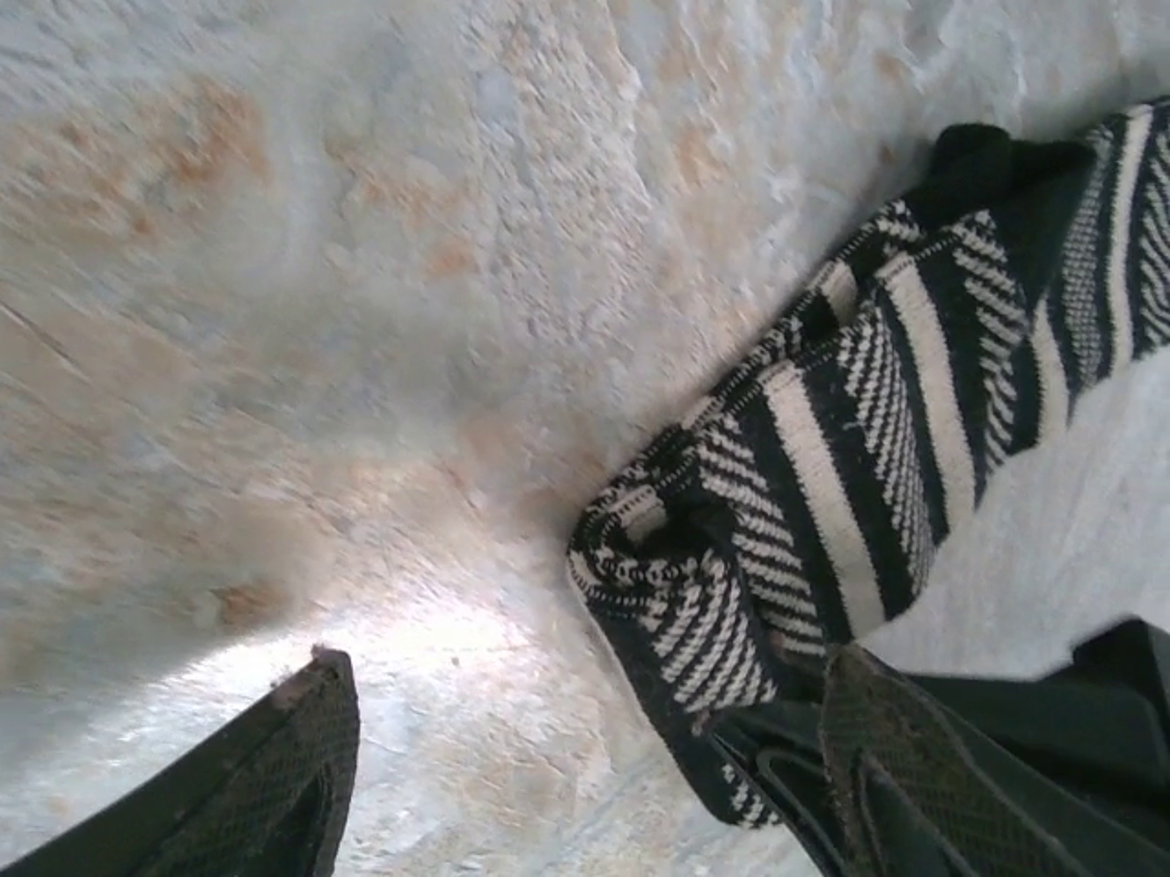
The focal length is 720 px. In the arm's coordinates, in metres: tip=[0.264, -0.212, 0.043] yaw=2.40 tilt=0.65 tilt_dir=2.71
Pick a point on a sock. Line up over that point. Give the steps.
Sock: at (777, 525)
Spot straight below the gripper: (468, 583)
Gap right in the image ≈ 0.063 m
Gap up in the image ≈ -0.001 m
Image right, in the arm's axes = (cos(yaw), sin(yaw)) = (cos(2.40), sin(2.40)) = (-0.737, 0.675)
Image up, in the arm's axes = (-sin(yaw), cos(yaw)) = (-0.675, -0.737)
Move = gap right * image right + gap up * image up = 0.063 * (-0.737, 0.675) + (-0.001) * (-0.675, -0.737) = (-0.046, 0.043) m
Goal = tip + move = (0.264, -0.212) + (-0.046, 0.043) = (0.218, -0.169) m
Distance to move = sqrt((-0.046)^2 + 0.043^2) = 0.063 m
Lined up to begin with (within 0.02 m)? 0.063 >= 0.02, so no
